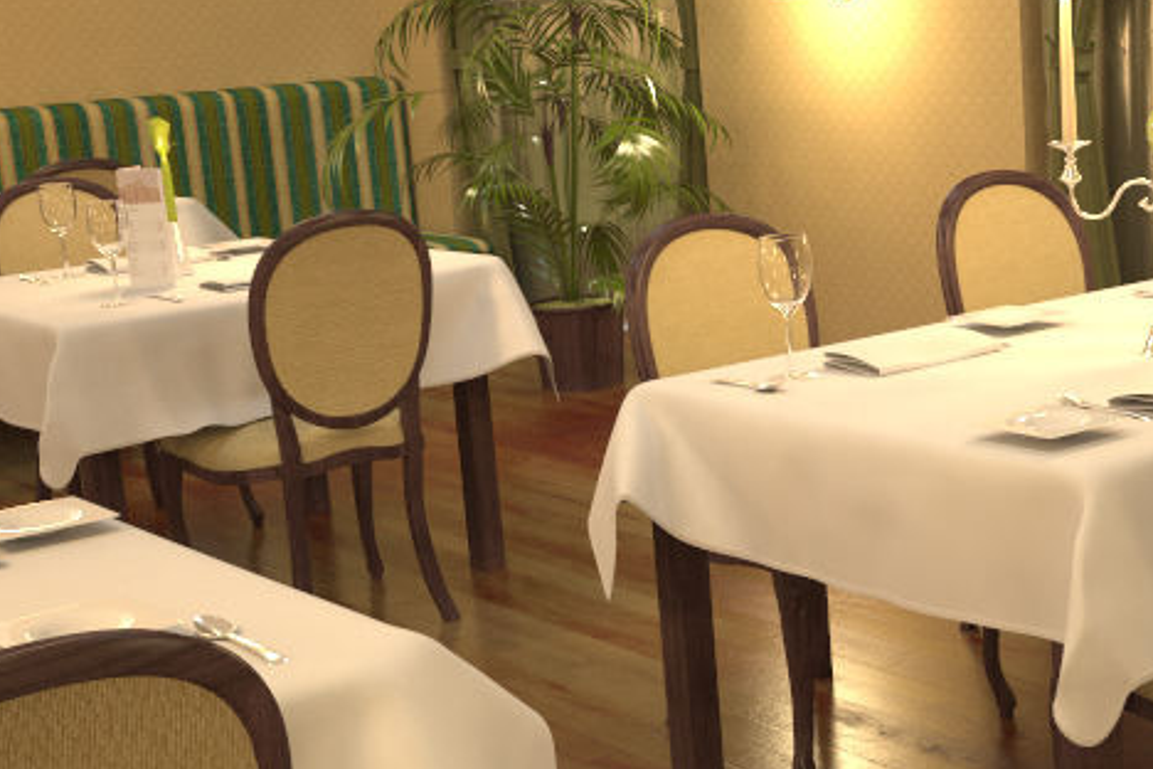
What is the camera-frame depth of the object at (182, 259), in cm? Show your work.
Edge pixels: (93, 270), (206, 248)
True size parallel to the image plane ≈ 28.9 cm
Size in the image = sqrt((206 - 93)^2 + (270 - 248)^2) = 115 px
Focal length ≈ 2180 px
Depth = focal length * true size / size in the image = 2180 * 28.9 / 115 = 547.8 cm
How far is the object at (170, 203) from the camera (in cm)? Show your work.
Edge pixels: (158, 118), (183, 272)
True size parallel to the image plane ≈ 37.9 cm
Size in the image = sqrt((183 - 158)^2 + (272 - 118)^2) = 156 px
Depth = focal length * true size / size in the image = 2180 * 37.9 / 156 = 529.6 cm
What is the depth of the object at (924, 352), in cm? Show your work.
Edge pixels: (829, 367), (984, 334)
True size parallel to the image plane ≈ 26.1 cm
Size in the image = sqrt((984 - 829)^2 + (367 - 334)^2) = 158 px
Depth = focal length * true size / size in the image = 2180 * 26.1 / 158 = 360.1 cm
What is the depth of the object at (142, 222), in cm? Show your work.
Edge pixels: (136, 166), (156, 292)
True size parallel to the image plane ≈ 29.5 cm
Size in the image = sqrt((156 - 136)^2 + (292 - 166)^2) = 128 px
Depth = focal length * true size / size in the image = 2180 * 29.5 / 128 = 502.4 cm
